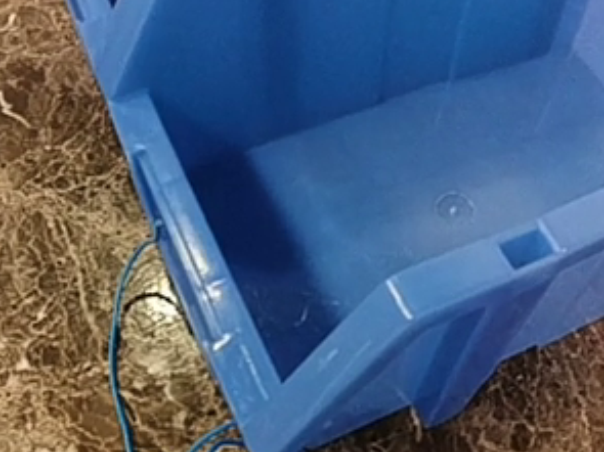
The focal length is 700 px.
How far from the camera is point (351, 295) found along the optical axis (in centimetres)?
25.9

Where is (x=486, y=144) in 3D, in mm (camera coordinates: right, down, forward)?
(79, -37, 297)

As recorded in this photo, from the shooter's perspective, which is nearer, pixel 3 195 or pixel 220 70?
pixel 220 70

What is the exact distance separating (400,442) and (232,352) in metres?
0.077

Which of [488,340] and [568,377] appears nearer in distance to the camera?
[488,340]

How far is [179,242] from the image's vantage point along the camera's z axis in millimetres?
210

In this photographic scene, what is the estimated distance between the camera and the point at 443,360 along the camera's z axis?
18.6cm

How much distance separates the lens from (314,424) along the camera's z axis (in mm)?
160

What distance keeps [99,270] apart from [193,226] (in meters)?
0.074

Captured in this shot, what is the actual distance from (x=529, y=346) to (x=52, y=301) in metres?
0.180

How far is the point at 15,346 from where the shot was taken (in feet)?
0.819

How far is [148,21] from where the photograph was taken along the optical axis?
0.726 ft

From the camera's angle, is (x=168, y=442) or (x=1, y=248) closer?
(x=168, y=442)

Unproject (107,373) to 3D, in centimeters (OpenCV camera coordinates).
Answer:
(-7.1, 5.2, 24.4)

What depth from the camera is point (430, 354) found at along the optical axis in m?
0.187

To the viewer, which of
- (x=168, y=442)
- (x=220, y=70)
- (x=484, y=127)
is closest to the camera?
(x=168, y=442)

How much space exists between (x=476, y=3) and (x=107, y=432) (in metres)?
0.222

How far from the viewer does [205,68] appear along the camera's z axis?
24.9 centimetres

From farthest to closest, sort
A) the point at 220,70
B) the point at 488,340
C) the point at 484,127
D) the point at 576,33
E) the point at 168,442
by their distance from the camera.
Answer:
the point at 576,33, the point at 484,127, the point at 220,70, the point at 168,442, the point at 488,340

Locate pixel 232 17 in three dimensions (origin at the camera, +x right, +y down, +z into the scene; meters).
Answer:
(-0.024, -0.072, 0.235)

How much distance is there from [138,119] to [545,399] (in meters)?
0.175

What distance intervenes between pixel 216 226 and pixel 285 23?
83mm

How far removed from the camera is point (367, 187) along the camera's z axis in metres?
0.285
